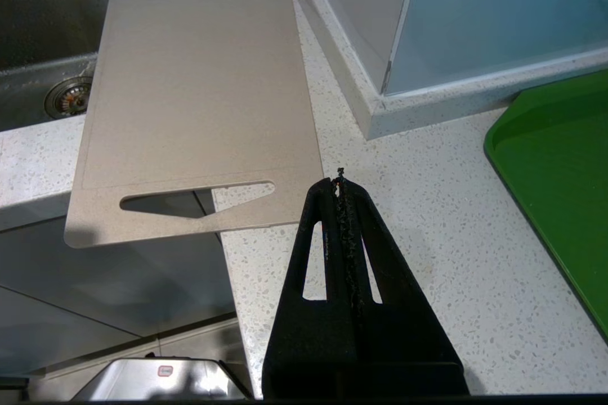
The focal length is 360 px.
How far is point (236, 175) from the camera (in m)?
0.35
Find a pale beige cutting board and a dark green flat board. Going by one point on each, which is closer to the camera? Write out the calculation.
Pale beige cutting board: pixel (193, 101), depth ≈ 39.6 cm
Dark green flat board: pixel (593, 203), depth ≈ 34.5 cm
Compare the depths: 34.5 < 39.6
Closer to the camera: dark green flat board
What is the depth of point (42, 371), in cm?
104.8
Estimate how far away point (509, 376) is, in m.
0.28
